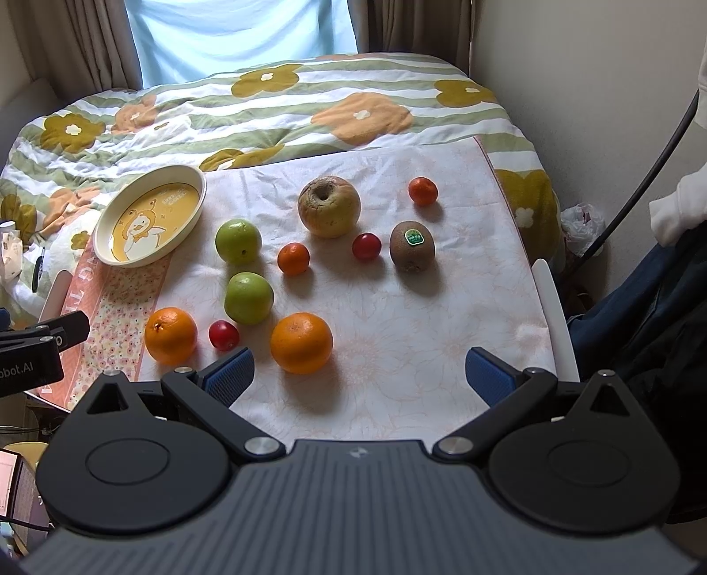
The distance between the lens and point (475,69) is 1236 mm.
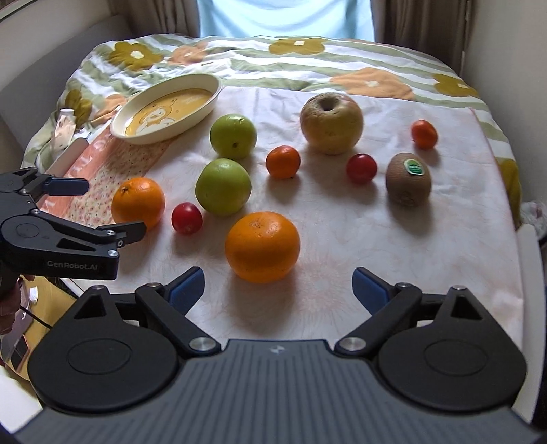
The distance between the lens and point (297,413) is 36 mm.
